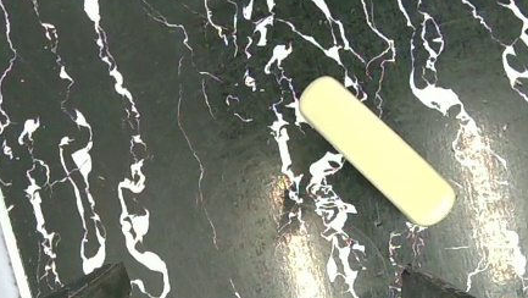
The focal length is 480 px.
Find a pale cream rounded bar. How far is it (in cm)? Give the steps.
Pixel: (343, 120)
Opposite edges: (309, 85), (444, 216)
Size in pixels = sqrt((444 - 309)^2 + (216 - 85)^2) = 188 px
Physical size ≈ 10.4 cm
Depth = focal length * physical size / size in pixels = 480 * 10.4 / 188 = 26.6 cm
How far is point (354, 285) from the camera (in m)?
0.316
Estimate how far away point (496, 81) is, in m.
0.286
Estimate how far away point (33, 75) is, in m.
0.342
